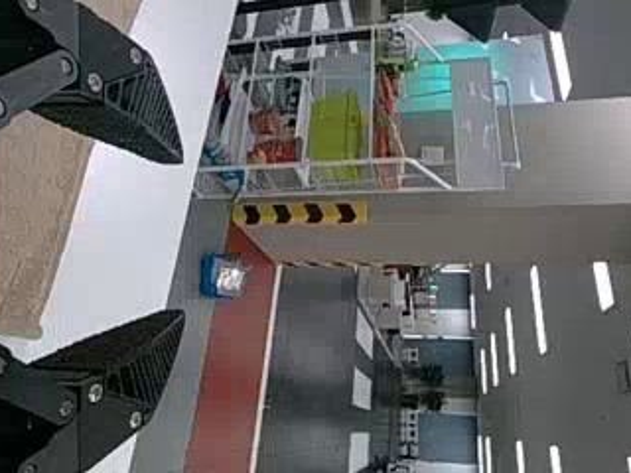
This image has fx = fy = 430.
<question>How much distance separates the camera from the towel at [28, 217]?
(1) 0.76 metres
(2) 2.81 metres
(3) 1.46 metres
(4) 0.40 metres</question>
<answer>(4)</answer>
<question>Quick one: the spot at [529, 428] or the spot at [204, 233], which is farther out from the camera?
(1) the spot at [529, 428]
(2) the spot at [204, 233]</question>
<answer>(1)</answer>
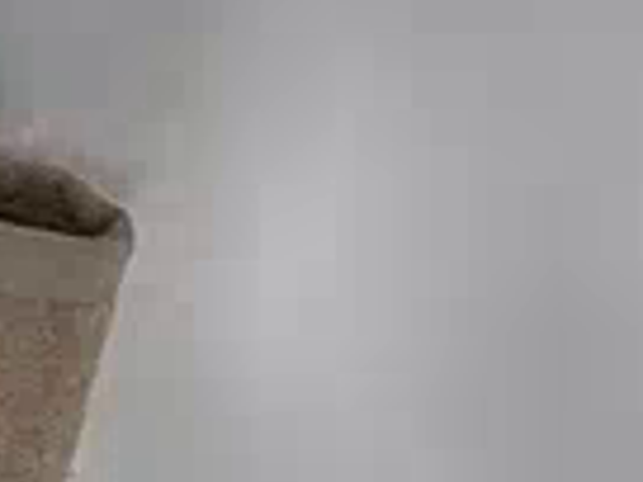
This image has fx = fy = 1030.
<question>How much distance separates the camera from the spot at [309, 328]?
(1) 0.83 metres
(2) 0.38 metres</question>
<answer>(2)</answer>
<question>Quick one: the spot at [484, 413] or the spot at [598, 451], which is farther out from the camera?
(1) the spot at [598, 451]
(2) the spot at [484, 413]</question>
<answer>(1)</answer>
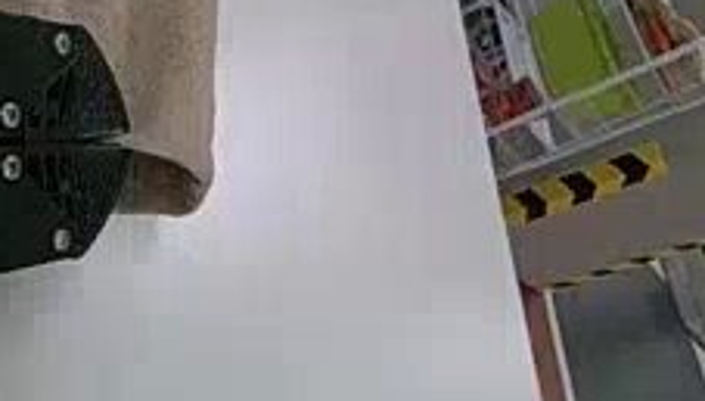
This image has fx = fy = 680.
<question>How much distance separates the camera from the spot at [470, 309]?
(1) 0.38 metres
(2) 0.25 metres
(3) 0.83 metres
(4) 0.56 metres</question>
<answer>(4)</answer>
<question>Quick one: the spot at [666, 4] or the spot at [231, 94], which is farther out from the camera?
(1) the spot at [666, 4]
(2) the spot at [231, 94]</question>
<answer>(1)</answer>
